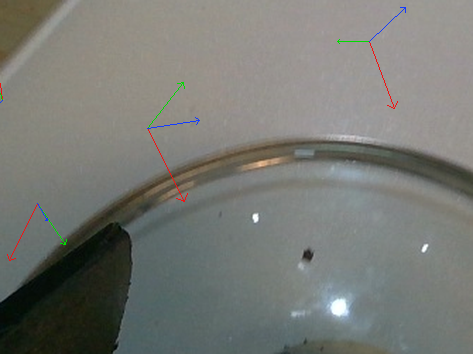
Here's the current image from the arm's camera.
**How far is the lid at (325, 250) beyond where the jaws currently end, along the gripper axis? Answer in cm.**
8.5

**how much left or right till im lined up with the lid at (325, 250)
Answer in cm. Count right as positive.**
-0.3

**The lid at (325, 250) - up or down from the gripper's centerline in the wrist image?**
down

